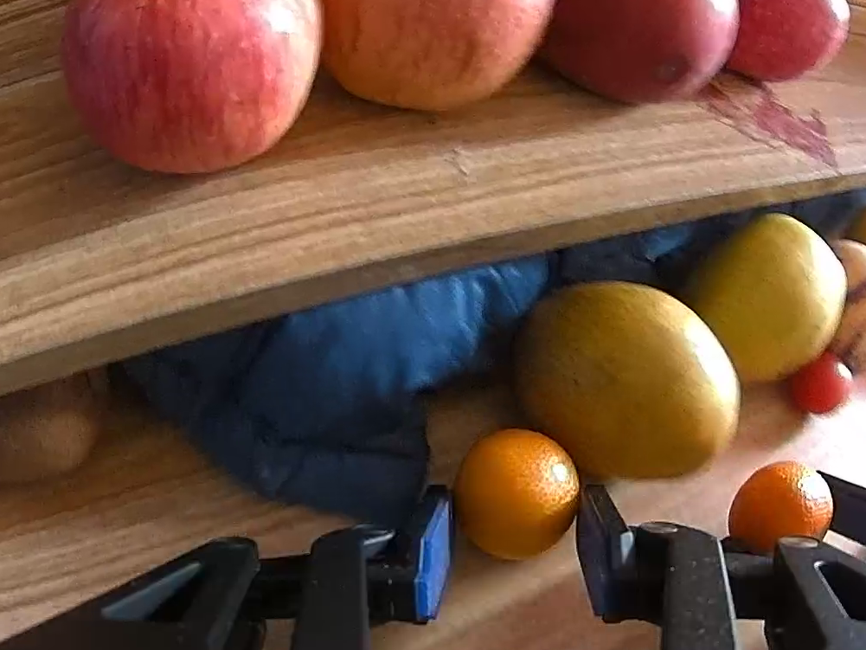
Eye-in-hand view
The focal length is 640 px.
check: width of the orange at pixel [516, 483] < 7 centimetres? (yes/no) Yes.
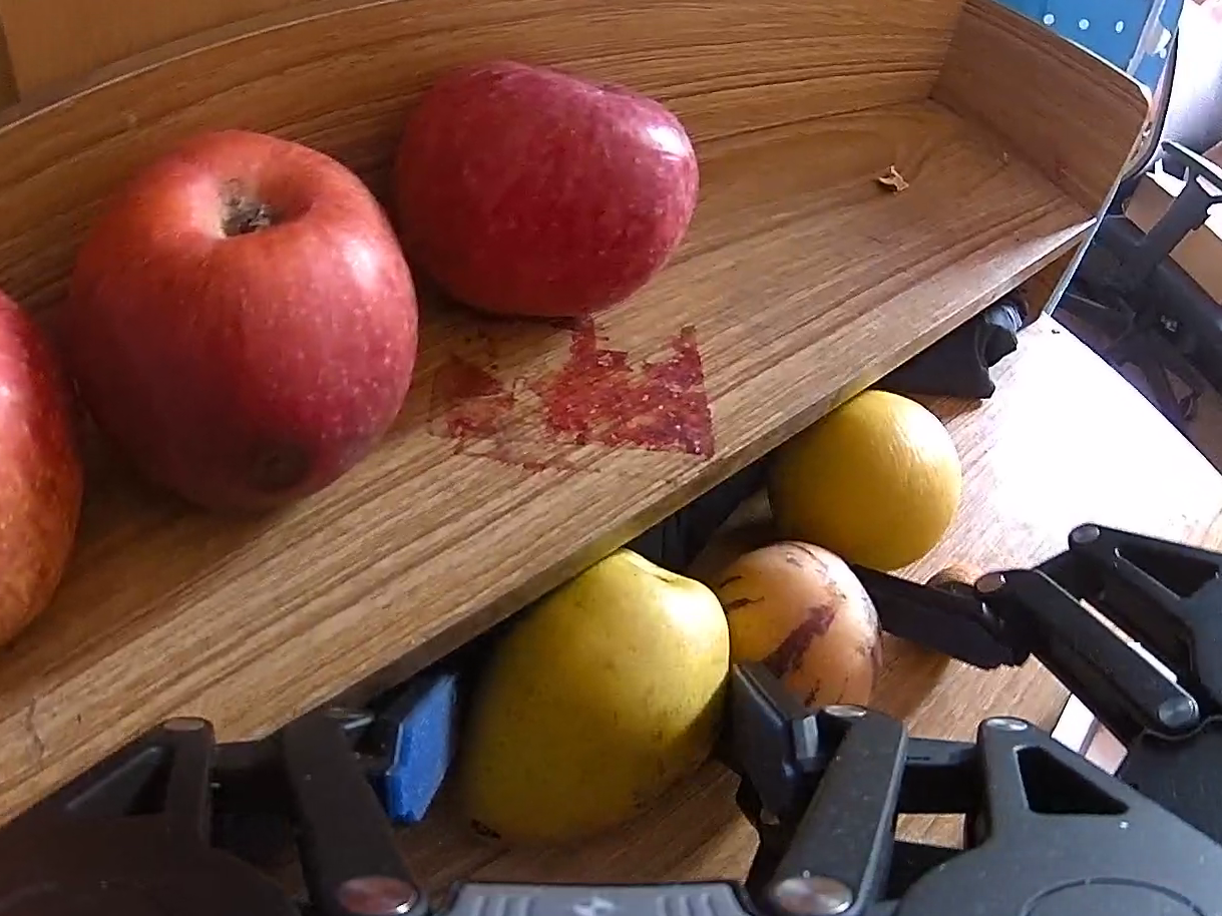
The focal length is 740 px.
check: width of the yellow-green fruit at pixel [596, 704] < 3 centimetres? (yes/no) No.
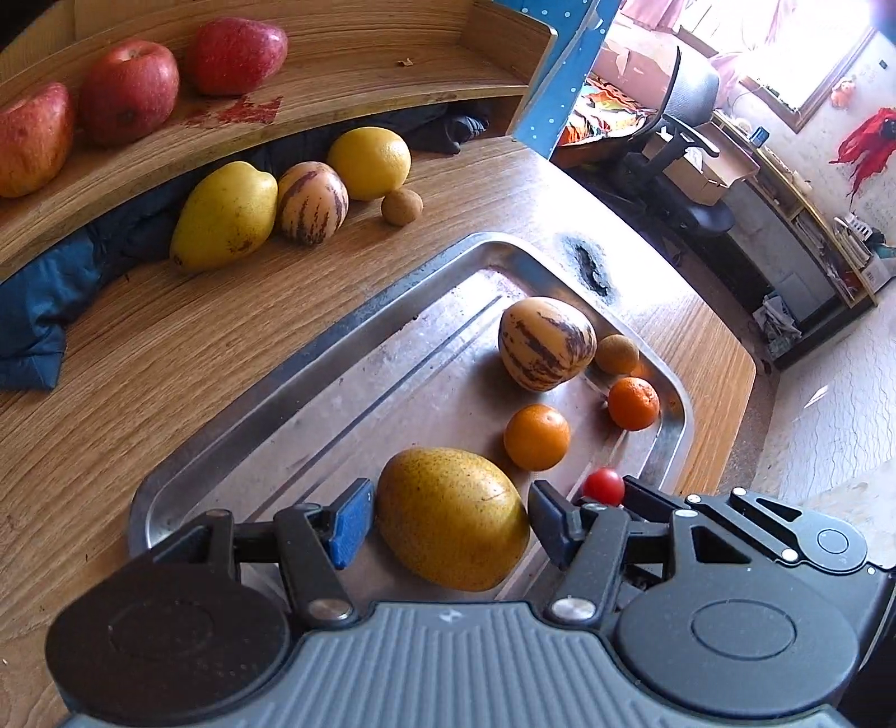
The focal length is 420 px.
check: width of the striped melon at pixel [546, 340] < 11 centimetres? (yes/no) Yes.
